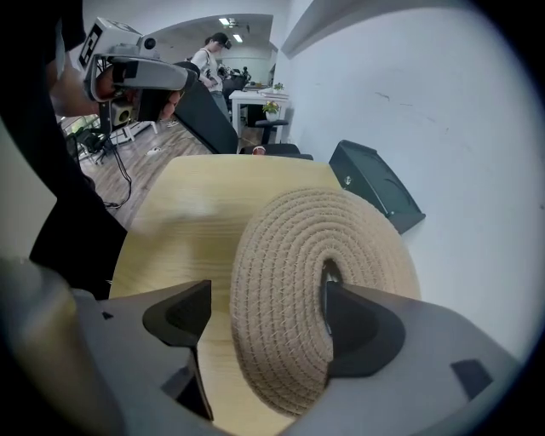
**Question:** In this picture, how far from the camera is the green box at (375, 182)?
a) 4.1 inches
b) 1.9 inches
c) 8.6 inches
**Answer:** c

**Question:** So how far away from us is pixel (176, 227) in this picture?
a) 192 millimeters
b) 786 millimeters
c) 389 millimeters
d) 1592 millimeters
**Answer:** a

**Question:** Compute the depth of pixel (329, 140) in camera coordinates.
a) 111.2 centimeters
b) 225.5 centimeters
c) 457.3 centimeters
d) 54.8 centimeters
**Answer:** d

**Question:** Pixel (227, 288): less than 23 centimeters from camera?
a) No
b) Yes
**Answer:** b

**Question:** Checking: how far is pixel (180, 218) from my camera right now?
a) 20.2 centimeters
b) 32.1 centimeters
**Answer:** a

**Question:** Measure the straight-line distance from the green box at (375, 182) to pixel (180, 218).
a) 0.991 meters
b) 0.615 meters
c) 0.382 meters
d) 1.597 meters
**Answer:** c

